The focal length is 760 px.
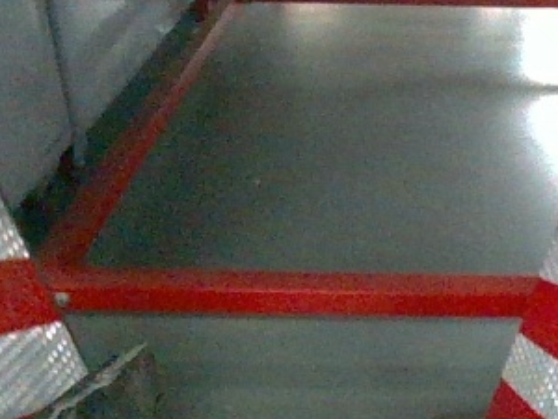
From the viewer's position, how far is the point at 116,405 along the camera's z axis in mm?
92

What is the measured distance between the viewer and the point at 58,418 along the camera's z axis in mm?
83

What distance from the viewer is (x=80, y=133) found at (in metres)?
1.418

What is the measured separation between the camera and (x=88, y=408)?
8.7 centimetres
